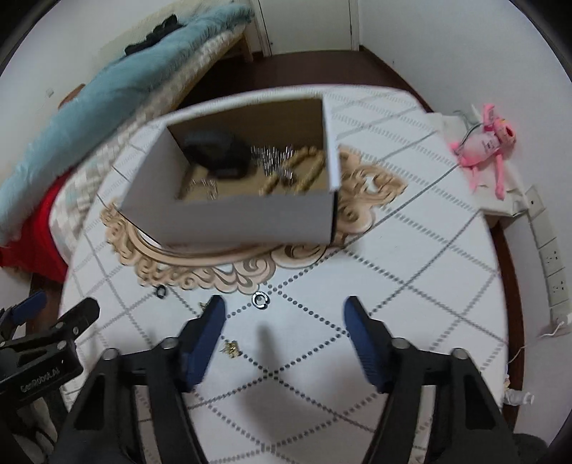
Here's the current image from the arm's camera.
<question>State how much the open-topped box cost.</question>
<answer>Can't tell its price from the photo.</answer>
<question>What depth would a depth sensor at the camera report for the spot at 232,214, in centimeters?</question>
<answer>approx. 14.7 cm</answer>
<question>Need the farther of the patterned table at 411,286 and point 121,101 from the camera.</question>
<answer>point 121,101</answer>
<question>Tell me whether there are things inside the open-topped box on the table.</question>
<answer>Yes, there are several things inside the box.</answer>
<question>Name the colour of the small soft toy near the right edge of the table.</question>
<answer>The small soft toy is pink.</answer>
